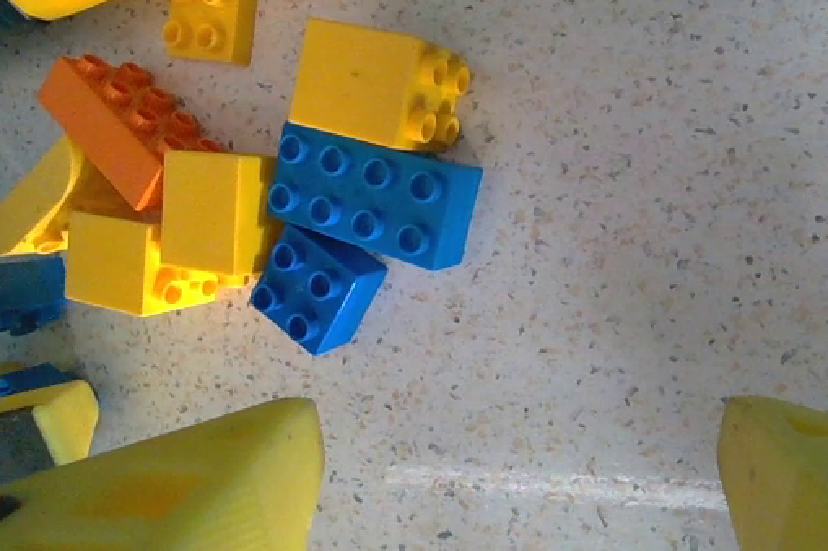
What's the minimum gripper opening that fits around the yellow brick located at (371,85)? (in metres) 0.031 m.
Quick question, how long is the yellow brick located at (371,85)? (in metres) 0.048 m.
